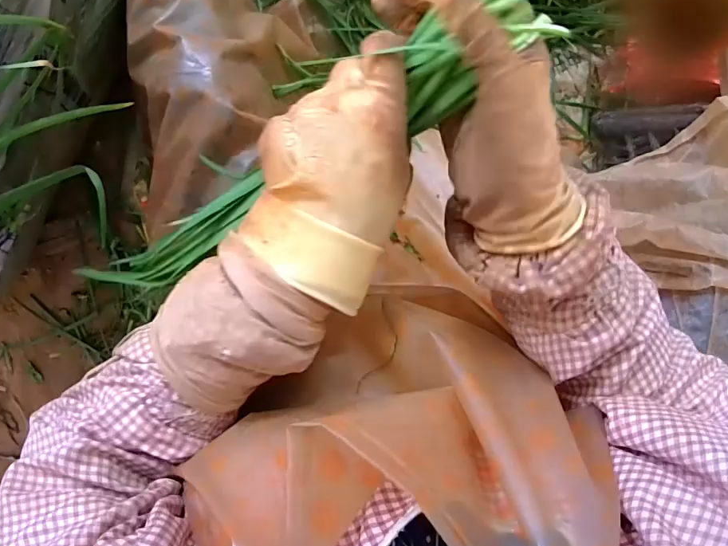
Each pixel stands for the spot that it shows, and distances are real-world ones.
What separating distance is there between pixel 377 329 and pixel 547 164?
0.14m

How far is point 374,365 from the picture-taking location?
0.978ft

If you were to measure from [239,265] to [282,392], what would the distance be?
0.353ft

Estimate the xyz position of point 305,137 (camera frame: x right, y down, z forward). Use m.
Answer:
(-0.029, -0.067, 0.236)

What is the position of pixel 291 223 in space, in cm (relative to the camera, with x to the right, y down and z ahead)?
(-3.7, -2.5, 24.4)

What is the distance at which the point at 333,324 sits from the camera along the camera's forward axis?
1.028ft

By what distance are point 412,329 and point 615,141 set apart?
533 millimetres

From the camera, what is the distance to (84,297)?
0.62 m

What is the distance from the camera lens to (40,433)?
0.809 ft

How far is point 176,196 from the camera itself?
0.38 meters

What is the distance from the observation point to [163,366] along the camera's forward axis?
0.25m

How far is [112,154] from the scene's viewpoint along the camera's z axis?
595 mm

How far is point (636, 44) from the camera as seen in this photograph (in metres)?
0.64

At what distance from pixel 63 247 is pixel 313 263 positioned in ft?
1.76

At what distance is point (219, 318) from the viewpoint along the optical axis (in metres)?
0.24

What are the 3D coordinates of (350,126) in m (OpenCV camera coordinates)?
(-0.006, -0.071, 0.231)
